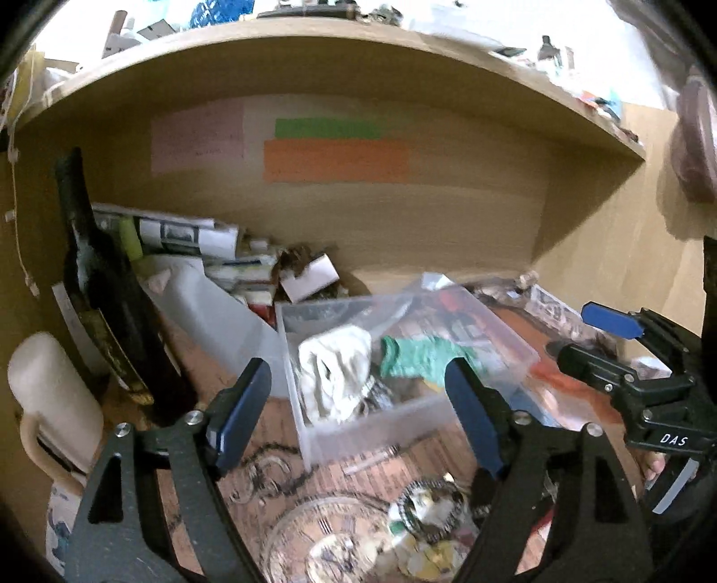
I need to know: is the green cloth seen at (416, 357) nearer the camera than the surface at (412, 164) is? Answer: Yes
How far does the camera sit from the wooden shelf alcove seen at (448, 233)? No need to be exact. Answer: 449 mm
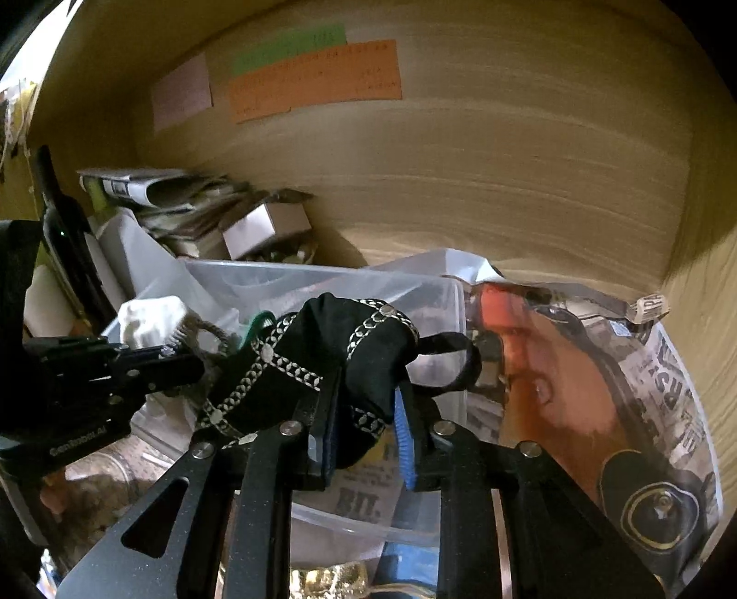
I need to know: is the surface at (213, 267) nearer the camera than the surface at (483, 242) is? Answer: Yes
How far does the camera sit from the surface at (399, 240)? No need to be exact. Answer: 303 mm
